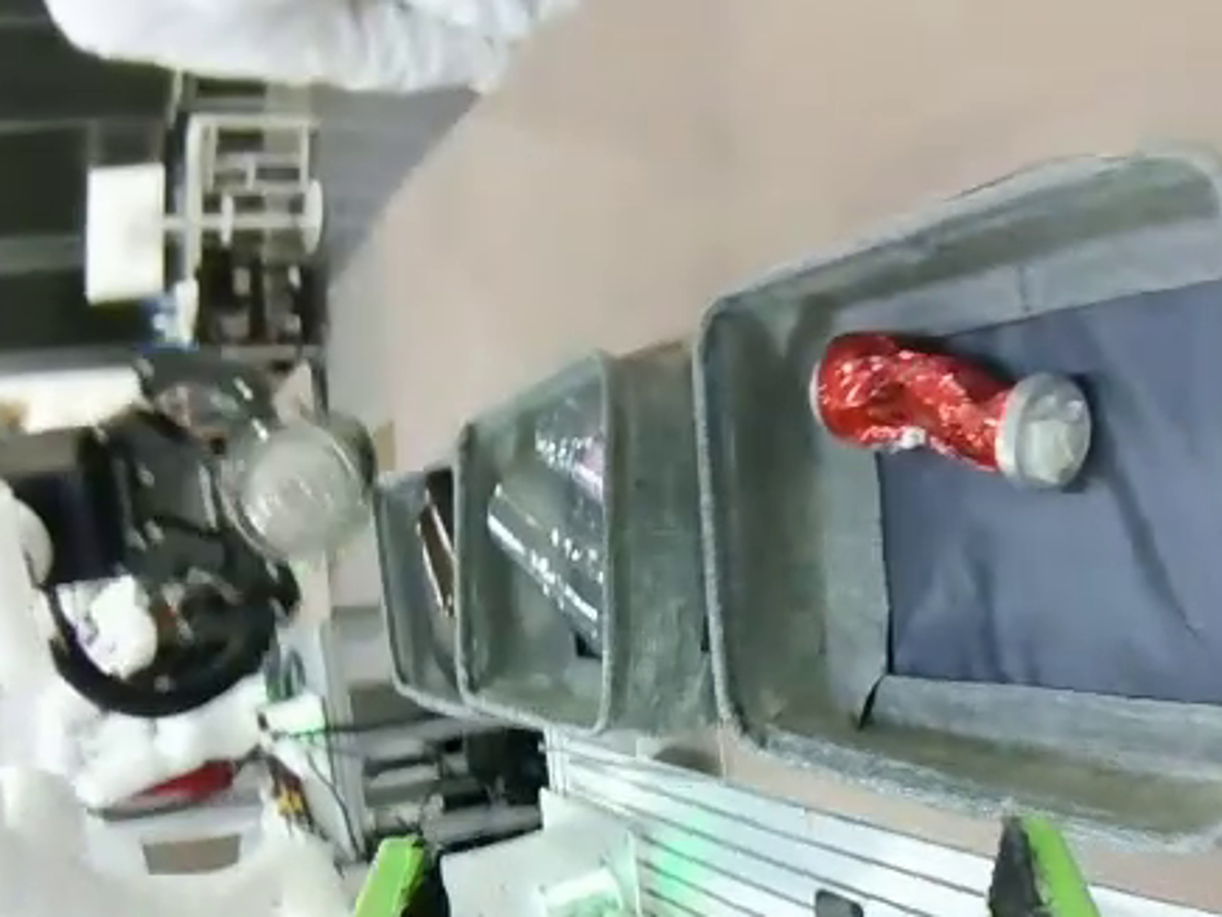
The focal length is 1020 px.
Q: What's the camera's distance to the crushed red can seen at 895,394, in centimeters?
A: 43.3 centimeters from the camera.
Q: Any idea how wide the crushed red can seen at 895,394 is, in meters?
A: Maybe 0.041 meters.
